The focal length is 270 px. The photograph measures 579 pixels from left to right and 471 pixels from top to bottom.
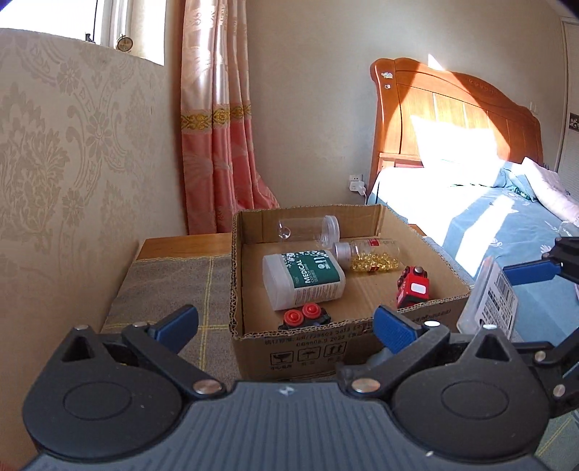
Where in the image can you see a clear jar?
(308, 228)

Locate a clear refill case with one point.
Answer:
(489, 301)

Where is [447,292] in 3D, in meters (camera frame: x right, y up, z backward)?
(0.192, -0.058, -0.280)

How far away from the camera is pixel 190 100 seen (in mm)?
683

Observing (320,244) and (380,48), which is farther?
(380,48)

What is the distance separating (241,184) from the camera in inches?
41.50

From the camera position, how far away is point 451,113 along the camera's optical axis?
4.058 feet

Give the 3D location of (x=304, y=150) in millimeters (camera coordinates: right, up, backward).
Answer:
(96, 499, -1394)

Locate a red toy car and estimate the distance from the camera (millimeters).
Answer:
[413, 288], 267 millimeters

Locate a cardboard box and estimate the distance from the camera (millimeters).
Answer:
[250,283], 346 millimeters

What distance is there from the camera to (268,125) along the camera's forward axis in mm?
1284

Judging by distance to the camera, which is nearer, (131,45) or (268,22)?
(131,45)

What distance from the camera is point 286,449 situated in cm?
3.8

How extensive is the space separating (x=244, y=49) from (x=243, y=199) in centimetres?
62.1

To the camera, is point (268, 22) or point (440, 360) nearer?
point (440, 360)

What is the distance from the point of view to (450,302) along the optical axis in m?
0.226

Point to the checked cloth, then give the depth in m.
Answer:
(170,286), 0.343 m

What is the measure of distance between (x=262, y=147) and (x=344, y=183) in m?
0.525

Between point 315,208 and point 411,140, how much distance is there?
1.143m

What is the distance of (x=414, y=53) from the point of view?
1159 millimetres

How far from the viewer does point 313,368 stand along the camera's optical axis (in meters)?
0.235

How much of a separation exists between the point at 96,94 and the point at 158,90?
0.323 meters

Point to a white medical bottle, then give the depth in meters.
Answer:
(304, 279), 0.285 meters
